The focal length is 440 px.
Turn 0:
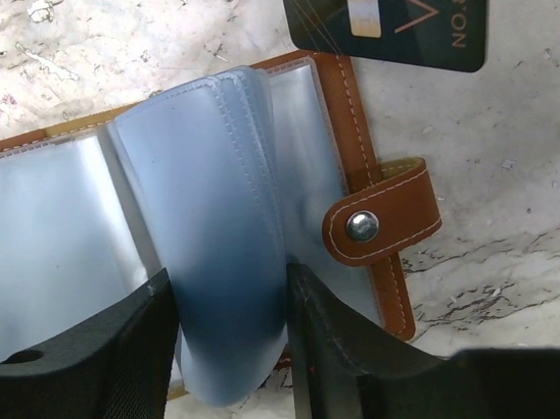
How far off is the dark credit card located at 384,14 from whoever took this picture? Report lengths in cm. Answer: 8.5 cm.
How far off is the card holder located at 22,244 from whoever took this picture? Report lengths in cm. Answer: 13.8 cm.
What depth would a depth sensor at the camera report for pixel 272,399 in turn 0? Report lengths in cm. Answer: 16.6 cm.
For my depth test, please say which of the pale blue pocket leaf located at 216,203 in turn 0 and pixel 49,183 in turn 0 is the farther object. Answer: Pixel 49,183 in turn 0.
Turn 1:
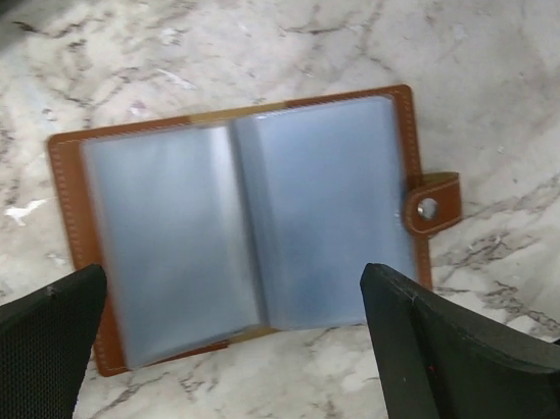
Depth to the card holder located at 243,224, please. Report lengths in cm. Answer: 19.3 cm.
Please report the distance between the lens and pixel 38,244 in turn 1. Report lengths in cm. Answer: 18.8 cm.
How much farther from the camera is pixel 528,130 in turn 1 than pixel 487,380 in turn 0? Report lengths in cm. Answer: 18.5 cm.
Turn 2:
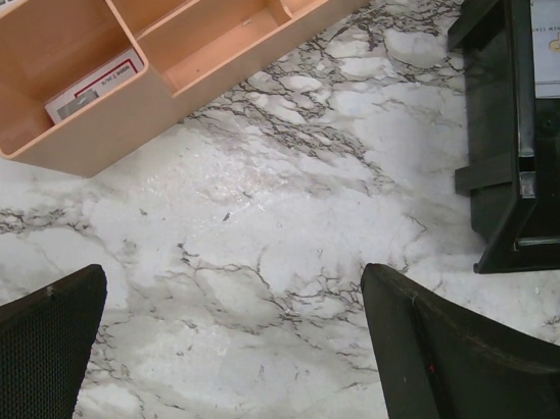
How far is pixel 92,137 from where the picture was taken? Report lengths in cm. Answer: 23.4 cm.
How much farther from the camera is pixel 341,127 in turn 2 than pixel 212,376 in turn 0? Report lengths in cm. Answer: 15.7 cm.
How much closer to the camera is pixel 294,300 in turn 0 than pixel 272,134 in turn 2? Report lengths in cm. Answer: 17.2 cm.
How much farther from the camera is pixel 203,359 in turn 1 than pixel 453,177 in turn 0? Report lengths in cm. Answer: 5.7 cm.
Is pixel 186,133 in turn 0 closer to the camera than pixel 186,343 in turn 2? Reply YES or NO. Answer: YES.
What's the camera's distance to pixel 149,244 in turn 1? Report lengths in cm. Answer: 17.4 cm.
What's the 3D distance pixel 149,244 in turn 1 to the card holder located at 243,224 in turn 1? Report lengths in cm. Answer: 4.1 cm.
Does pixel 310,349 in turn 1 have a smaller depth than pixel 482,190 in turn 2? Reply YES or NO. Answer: YES.
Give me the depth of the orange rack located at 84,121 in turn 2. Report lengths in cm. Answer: 21.3 cm.
